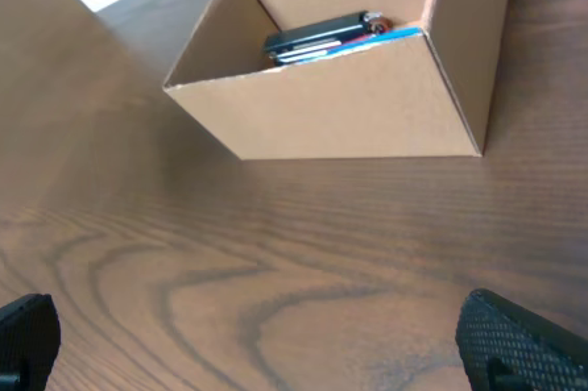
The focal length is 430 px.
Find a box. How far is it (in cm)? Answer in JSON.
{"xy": [393, 99], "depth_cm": 22.4}
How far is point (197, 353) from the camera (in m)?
0.286
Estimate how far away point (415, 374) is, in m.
0.203
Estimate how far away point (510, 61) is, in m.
0.264
